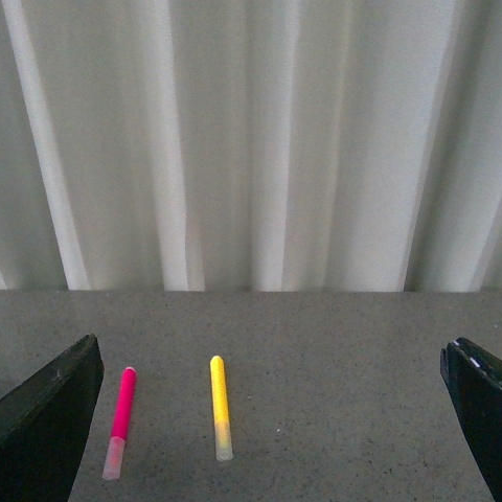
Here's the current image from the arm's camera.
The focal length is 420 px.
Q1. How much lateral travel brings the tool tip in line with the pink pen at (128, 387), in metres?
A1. 0.124 to the left

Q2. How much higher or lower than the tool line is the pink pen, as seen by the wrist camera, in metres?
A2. 0.289 down

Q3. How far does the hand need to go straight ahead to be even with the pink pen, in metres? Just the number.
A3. 0.251

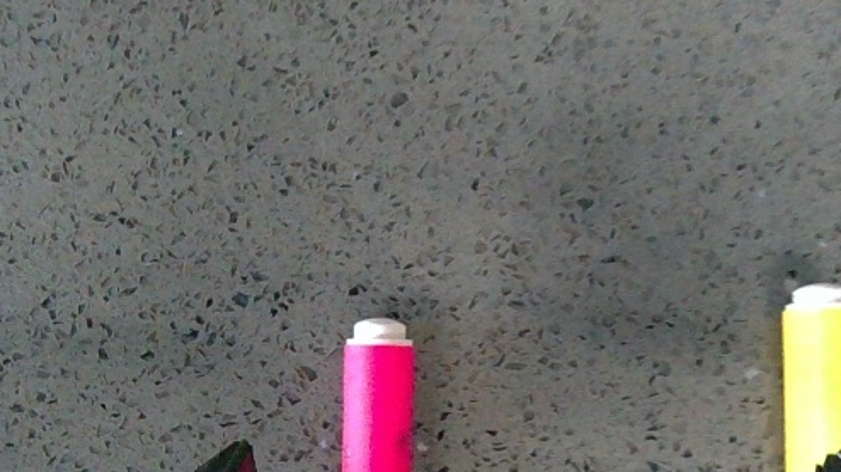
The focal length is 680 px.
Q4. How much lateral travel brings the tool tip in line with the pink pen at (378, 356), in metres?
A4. 0.028 to the left

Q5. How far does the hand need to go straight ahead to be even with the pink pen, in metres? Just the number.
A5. 0.043

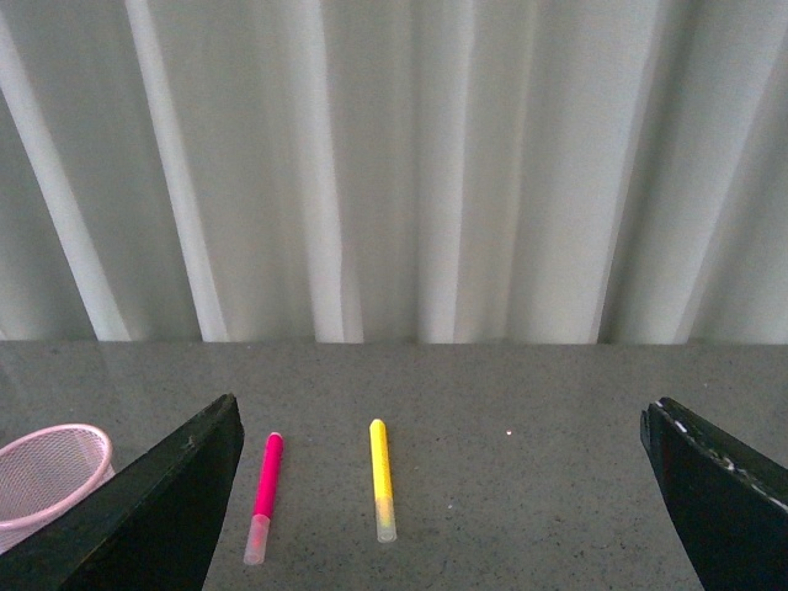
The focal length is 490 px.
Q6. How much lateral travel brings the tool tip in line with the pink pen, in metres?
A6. 0.124 to the left

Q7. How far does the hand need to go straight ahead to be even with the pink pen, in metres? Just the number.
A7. 0.232

